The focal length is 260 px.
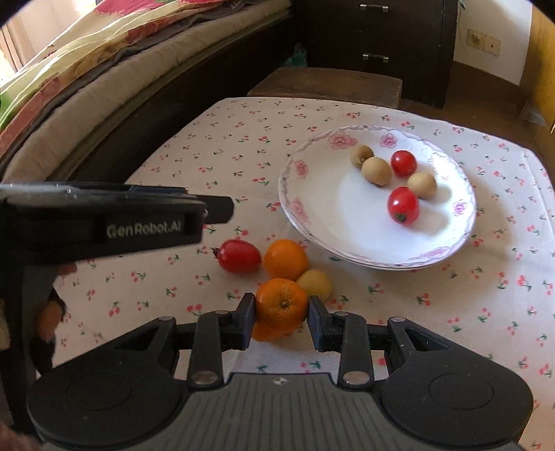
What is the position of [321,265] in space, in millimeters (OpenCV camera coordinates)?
(34, 20, 210)

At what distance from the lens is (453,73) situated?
0.801 metres

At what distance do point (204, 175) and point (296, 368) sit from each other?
0.237m

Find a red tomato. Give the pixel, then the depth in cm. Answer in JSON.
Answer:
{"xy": [240, 256], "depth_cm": 20.4}

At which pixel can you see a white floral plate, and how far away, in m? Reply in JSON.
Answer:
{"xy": [312, 215], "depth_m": 0.225}

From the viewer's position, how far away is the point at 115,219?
77 mm

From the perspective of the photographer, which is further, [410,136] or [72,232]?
[410,136]

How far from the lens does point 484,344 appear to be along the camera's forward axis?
0.467ft

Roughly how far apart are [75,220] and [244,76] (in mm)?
636

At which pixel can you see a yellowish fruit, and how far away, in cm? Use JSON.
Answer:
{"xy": [317, 283], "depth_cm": 17.9}

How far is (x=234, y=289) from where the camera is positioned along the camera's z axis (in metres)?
0.210

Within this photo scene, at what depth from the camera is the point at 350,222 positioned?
0.222 meters

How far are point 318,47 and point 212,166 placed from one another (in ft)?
2.522

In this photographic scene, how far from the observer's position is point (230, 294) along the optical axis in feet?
0.681

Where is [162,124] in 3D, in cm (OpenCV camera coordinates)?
(-20.4, -20.5, 38.7)

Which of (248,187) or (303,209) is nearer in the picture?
(303,209)

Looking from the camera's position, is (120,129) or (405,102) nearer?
(120,129)

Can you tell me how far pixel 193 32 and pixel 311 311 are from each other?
0.534 metres

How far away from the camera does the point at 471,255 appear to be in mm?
185

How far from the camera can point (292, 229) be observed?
0.236m
